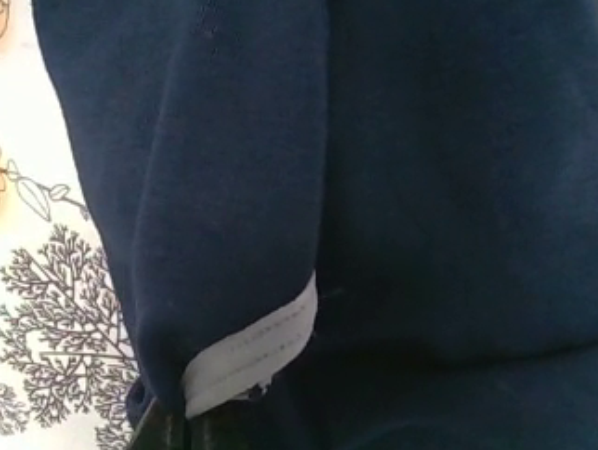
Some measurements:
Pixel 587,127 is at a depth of 0.12 m.
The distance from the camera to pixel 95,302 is 0.17 m.
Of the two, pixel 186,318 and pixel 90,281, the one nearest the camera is pixel 186,318.
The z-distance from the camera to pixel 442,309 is 0.13 m.
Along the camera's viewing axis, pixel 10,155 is 0.17 m out.
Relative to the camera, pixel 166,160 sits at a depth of 0.12 m.
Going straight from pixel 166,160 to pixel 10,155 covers 0.06 m.
